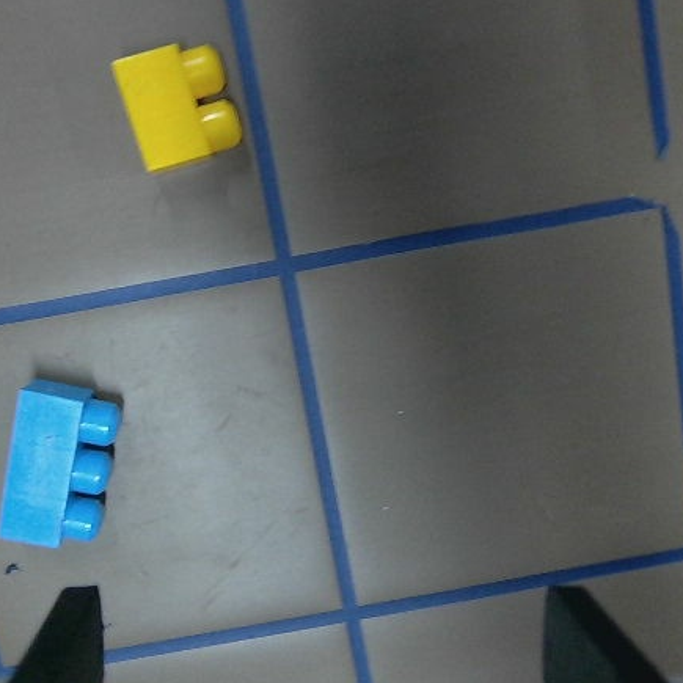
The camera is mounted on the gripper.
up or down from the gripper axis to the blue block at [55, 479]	down
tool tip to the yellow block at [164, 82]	31.9 centimeters
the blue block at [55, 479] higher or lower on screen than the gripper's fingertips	higher
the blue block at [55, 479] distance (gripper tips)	31.5 centimeters
